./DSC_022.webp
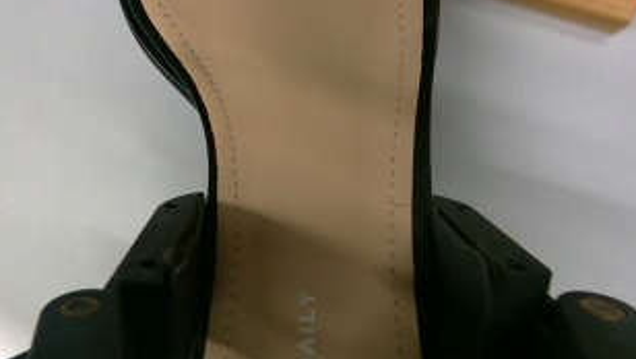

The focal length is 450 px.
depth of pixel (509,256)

Roughly 0.077 m.

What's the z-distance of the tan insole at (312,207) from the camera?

0.086 m, roughly.

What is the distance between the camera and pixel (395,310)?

Roughly 0.084 m.

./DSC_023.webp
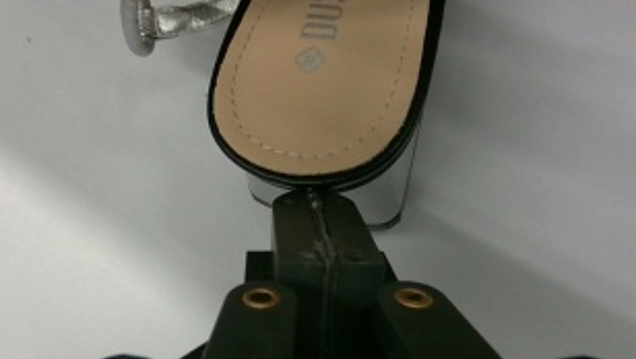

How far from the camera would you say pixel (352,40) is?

0.127 m from the camera.

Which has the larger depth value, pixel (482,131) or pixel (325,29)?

It would be pixel (482,131).

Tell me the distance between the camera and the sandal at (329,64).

0.111 m, roughly.

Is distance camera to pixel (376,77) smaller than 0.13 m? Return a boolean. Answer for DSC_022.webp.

true

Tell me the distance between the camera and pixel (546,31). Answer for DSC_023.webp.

Maybe 0.167 m.

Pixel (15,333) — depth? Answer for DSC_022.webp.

Approximately 0.162 m.

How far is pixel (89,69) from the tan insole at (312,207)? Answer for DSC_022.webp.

Approximately 0.127 m.

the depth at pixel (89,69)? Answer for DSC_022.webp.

Somewhere near 0.166 m.

